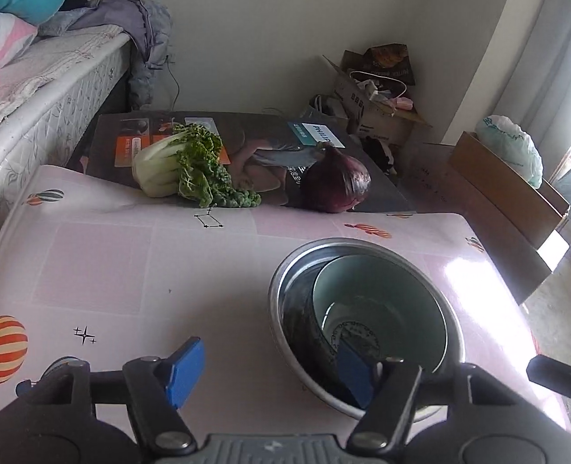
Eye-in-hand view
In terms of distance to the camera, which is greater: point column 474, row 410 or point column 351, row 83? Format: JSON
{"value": "point column 351, row 83"}

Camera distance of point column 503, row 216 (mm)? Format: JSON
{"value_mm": 789}

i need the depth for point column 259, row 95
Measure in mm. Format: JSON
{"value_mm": 1633}

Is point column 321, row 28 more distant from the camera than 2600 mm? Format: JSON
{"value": false}

